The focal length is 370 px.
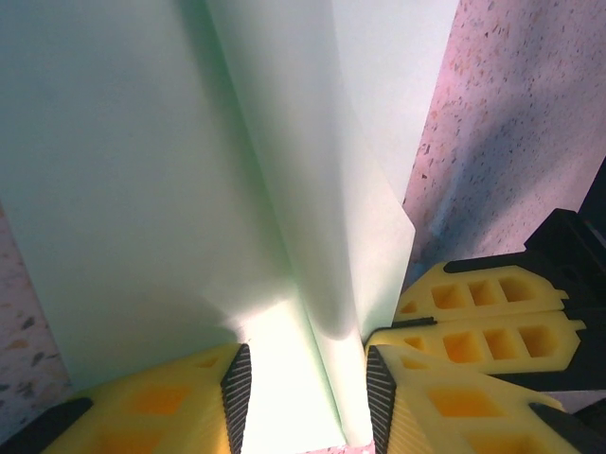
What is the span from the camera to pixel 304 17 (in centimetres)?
6.3

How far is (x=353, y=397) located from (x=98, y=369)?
88 mm

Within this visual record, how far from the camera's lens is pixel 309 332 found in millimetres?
112

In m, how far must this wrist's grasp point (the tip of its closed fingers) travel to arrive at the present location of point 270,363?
0.016

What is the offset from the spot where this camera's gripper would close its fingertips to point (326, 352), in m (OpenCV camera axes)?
(0.006, 0.005, 0.020)

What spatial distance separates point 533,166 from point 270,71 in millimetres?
221

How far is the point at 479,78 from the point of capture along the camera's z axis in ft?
0.415

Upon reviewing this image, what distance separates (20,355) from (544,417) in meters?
0.082

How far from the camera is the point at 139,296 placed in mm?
66

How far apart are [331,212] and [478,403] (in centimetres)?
4.9

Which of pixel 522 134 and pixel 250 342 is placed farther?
pixel 522 134

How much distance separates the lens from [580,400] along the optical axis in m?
0.105

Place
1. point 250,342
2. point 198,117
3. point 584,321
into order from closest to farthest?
point 198,117 < point 250,342 < point 584,321

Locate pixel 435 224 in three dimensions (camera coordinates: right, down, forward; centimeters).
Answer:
(5.5, -0.1, 15.2)

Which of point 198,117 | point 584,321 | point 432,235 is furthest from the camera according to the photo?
point 432,235

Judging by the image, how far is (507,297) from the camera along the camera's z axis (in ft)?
0.442

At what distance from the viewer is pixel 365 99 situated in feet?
0.285

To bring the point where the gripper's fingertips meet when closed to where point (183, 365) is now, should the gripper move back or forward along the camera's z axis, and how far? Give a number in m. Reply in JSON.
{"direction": "back", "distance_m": 0.017}

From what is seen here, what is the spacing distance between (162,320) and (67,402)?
0.020 meters

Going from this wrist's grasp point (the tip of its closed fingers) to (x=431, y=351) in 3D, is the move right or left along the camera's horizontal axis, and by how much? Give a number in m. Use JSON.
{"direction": "right", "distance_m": 0.040}

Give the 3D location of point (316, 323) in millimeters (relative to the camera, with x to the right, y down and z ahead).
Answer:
(4, 27, 105)

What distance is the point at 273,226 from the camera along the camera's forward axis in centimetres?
8.3

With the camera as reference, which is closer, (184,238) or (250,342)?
(184,238)

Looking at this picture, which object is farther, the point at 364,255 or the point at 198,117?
the point at 364,255

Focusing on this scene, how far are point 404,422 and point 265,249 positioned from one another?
0.044 m

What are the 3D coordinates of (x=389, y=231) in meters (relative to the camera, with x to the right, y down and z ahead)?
(0.026, 0.001, 0.113)

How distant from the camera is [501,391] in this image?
0.214ft
